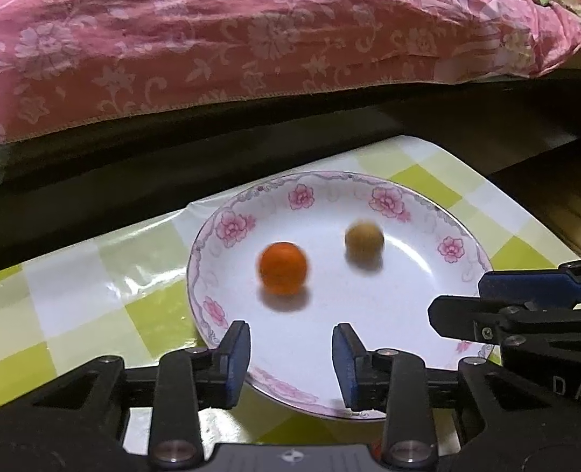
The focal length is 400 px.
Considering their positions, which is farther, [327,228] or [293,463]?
[327,228]

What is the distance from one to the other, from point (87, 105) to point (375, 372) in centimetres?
23.0

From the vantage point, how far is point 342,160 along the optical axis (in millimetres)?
337

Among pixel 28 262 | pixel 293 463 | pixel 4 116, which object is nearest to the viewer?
pixel 293 463

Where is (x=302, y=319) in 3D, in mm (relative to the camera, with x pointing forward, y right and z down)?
(226, 7, 48)

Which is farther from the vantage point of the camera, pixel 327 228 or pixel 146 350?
pixel 327 228

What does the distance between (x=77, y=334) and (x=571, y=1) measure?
1268mm

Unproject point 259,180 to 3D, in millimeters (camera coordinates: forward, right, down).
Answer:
(308, -24, -43)

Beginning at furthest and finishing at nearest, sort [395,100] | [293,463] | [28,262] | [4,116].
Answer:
[395,100] → [28,262] → [4,116] → [293,463]

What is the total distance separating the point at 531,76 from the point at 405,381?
54.0cm

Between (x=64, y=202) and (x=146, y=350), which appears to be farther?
(x=64, y=202)

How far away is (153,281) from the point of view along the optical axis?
0.240 m

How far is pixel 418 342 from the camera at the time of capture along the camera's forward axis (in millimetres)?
216

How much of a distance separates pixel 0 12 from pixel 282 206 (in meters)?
0.241

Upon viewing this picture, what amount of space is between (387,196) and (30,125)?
0.250 metres

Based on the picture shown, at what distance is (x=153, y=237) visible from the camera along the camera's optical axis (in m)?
0.260

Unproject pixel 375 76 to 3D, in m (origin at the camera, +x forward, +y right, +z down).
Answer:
(0.335, 0.076, -0.143)

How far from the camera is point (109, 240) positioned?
9.96 inches

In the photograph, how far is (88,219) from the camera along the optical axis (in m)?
0.258

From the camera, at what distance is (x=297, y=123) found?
1.016ft

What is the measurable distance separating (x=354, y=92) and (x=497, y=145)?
30.2 cm

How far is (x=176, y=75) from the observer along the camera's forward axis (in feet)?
0.810

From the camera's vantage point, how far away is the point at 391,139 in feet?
1.215
